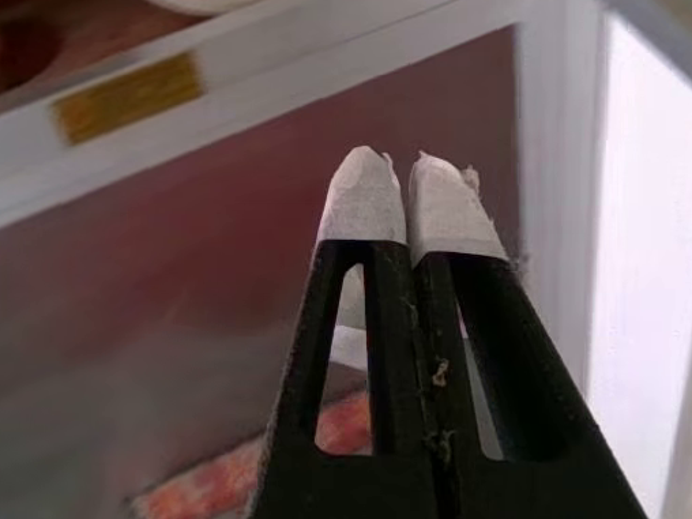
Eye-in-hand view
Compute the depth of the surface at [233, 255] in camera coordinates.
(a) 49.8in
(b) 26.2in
b
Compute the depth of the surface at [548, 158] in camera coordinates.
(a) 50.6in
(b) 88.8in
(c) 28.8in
c
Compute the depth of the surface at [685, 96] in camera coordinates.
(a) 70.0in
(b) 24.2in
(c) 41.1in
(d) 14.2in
b
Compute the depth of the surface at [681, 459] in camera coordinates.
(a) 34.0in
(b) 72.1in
a
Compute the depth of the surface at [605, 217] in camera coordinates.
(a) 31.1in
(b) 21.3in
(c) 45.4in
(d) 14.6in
a
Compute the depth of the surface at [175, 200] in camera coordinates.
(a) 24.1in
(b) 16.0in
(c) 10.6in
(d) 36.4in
a
